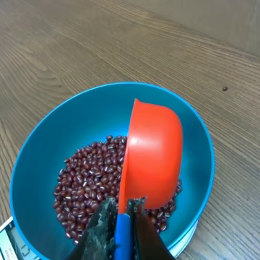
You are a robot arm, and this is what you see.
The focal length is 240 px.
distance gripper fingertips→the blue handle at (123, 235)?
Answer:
1.0 inches
